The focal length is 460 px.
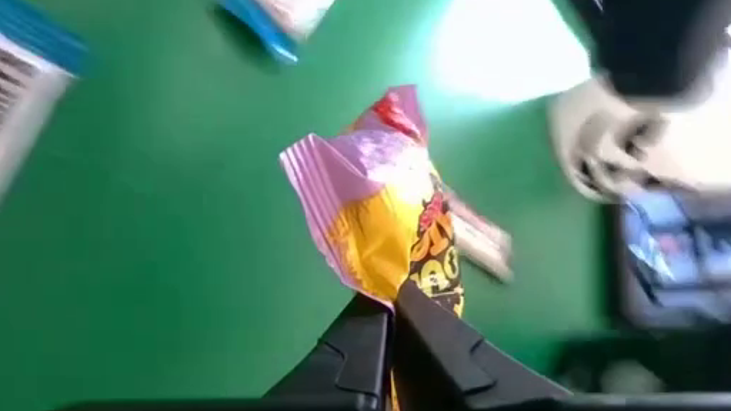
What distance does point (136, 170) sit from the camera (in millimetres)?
141

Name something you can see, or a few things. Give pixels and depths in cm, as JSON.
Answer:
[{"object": "yellow-and-pink candy packet", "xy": [390, 214], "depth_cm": 8.9}]

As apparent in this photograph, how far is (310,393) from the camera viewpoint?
2.25 inches

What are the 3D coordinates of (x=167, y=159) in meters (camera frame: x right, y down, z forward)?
(-0.065, -0.015, 0.149)

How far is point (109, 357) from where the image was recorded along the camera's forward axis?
12.4 centimetres

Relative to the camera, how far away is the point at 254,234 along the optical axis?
167 mm

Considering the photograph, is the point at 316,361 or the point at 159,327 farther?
the point at 159,327

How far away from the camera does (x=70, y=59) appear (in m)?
0.130

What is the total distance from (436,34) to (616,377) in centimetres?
23.6

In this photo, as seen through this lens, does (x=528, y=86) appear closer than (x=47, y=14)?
No

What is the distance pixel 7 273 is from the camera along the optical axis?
0.112 metres

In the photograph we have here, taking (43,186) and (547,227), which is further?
(547,227)

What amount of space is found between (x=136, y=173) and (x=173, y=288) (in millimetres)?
38

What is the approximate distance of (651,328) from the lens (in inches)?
11.47

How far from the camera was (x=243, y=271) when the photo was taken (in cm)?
16.1

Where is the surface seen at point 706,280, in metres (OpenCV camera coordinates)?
(2.291, 0.508, 3.165)

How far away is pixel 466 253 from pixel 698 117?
0.210 metres

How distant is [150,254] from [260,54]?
93 millimetres
